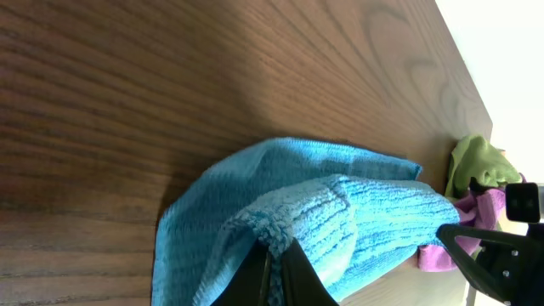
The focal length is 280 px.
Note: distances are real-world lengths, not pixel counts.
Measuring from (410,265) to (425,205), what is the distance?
195 millimetres

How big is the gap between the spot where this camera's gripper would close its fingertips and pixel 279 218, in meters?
0.012

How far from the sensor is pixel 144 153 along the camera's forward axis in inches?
4.63

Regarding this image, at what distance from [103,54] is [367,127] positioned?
0.217 meters

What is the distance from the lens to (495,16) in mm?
370

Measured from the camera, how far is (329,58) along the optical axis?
0.203 meters

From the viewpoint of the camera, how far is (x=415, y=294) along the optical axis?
0.443 metres

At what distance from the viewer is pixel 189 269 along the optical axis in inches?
5.19

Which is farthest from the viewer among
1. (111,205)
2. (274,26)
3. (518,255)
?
(518,255)

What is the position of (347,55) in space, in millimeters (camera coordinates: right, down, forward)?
(58, -78, 219)

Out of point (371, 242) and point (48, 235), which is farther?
point (371, 242)

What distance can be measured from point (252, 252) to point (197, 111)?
0.079 metres

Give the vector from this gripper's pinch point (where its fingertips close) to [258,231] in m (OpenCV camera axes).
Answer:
(-0.004, -0.009, -0.010)

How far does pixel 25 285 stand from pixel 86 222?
2.6cm

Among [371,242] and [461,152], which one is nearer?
[371,242]

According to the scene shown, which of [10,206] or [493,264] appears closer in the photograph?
[10,206]

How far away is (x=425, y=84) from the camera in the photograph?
0.358 meters

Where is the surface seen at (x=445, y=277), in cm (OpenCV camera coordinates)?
(36.7, 26.6, 58.6)

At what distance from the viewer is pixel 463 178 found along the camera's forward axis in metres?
0.471

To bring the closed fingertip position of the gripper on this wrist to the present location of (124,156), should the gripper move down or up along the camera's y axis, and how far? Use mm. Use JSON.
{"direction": "up", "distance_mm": 32}

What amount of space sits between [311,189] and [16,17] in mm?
128

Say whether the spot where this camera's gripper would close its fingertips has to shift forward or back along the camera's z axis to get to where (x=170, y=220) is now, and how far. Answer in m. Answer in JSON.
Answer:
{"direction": "forward", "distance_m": 0.031}

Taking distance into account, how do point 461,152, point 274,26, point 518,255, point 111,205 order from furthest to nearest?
point 461,152 > point 518,255 > point 274,26 > point 111,205

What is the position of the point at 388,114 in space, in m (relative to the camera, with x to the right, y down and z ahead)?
(0.120, -0.041, 0.288)

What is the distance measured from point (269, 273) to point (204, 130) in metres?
0.083

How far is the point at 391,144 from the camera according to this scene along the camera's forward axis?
30.1 cm

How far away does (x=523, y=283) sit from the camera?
24.8 centimetres
